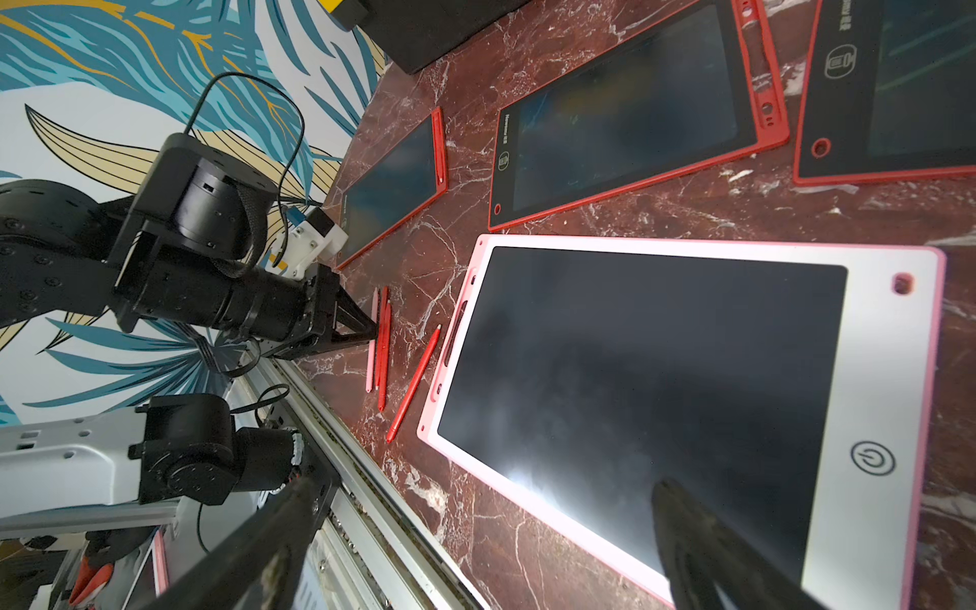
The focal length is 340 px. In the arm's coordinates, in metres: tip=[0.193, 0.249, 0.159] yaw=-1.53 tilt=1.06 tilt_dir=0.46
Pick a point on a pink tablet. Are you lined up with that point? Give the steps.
Pink tablet: pixel (730, 367)
Going straight down, the gripper lands at: (629, 489)
Error right in the image ≈ 0.064 m
Error up in the image ≈ 0.056 m
Image right, in the arm's axes = (cos(yaw), sin(yaw)) = (cos(-1.53), sin(-1.53)) = (0.041, -0.999)
Image up, in the arm's axes = (-sin(yaw), cos(yaw)) = (0.999, 0.041)
Move = error right × image right + error up × image up = 0.064 × (0.041, -0.999) + 0.056 × (0.999, 0.041) = (0.059, -0.062) m
Goal = tip + move = (0.193, 0.249) + (0.059, -0.062) = (0.252, 0.187) m
Length of the move = √(0.059² + (-0.062)²) = 0.086 m
Lined up (within 0.02 m)? 0.086 ≥ 0.02, so no
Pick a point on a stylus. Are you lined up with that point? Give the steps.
Stylus: pixel (428, 352)
Going straight down, the gripper lands at: (629, 489)
Error right in the image ≈ -0.170 m
Error up in the image ≈ 0.108 m
Image right, in the arm's axes = (cos(yaw), sin(yaw)) = (cos(-1.53), sin(-1.53)) = (0.041, -0.999)
Image up, in the arm's axes = (-sin(yaw), cos(yaw)) = (0.999, 0.041)
Move = error right × image right + error up × image up = -0.170 × (0.041, -0.999) + 0.108 × (0.999, 0.041) = (0.101, 0.174) m
Goal = tip + move = (0.193, 0.249) + (0.101, 0.174) = (0.294, 0.423) m
Length of the move = √(0.101² + 0.174²) = 0.201 m
Lined up (within 0.02 m)? 0.201 ≥ 0.02, so no
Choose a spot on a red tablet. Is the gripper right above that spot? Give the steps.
Red tablet: pixel (659, 111)
Going straight down, the gripper lands at: (629, 489)
Error right in the image ≈ 0.068 m
Error up in the image ≈ 0.240 m
Image right, in the arm's axes = (cos(yaw), sin(yaw)) = (cos(-1.53), sin(-1.53)) = (0.041, -0.999)
Image up, in the arm's axes = (-sin(yaw), cos(yaw)) = (0.999, 0.041)
Move = error right × image right + error up × image up = 0.068 × (0.041, -0.999) + 0.240 × (0.999, 0.041) = (0.243, -0.058) m
Goal = tip + move = (0.193, 0.249) + (0.243, -0.058) = (0.436, 0.191) m
Length of the move = √(0.243² + (-0.058)²) = 0.250 m
Lined up (within 0.02 m)? 0.250 ≥ 0.02, so no
